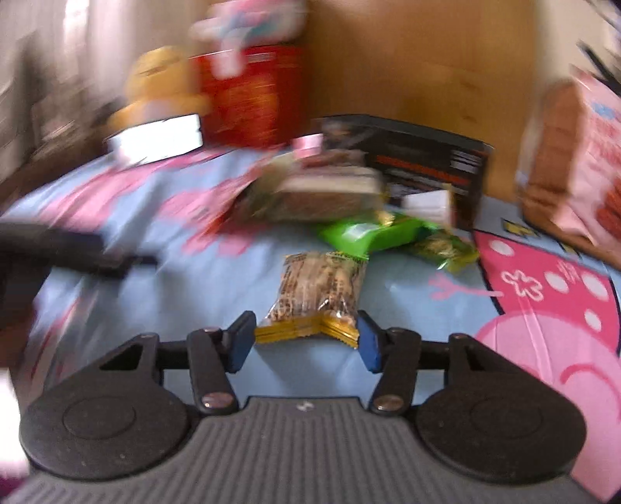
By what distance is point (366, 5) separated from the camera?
1.158 feet

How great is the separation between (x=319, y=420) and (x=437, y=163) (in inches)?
10.54

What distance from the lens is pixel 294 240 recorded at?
0.252 metres

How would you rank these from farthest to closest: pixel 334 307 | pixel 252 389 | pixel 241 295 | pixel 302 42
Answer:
pixel 302 42, pixel 241 295, pixel 334 307, pixel 252 389

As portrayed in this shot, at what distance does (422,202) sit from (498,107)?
0.277 m

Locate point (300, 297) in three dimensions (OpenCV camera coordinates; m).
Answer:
(-0.001, 0.029, 0.168)

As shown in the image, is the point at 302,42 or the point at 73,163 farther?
the point at 73,163

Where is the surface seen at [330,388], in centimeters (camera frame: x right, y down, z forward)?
(1.5, 7.5, 14.1)

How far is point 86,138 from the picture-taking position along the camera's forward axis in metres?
0.626

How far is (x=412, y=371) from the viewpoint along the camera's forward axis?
0.067 metres

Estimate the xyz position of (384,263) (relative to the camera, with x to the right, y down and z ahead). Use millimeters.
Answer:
(67, 12, 229)

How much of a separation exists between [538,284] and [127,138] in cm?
63.9

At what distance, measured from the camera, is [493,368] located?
0.208ft

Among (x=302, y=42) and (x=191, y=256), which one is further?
(x=302, y=42)

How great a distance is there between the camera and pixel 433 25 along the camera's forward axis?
1.027 ft

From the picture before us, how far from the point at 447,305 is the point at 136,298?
0.764 ft

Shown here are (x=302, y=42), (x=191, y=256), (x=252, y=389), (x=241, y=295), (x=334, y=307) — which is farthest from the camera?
(x=302, y=42)

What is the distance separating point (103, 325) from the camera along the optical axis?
0.561ft

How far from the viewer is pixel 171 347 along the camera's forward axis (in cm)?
8.2

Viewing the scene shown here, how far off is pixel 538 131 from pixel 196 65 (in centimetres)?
62.0

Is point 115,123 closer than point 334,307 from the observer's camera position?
No

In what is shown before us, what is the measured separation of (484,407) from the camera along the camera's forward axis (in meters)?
0.046

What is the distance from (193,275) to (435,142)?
0.249 meters
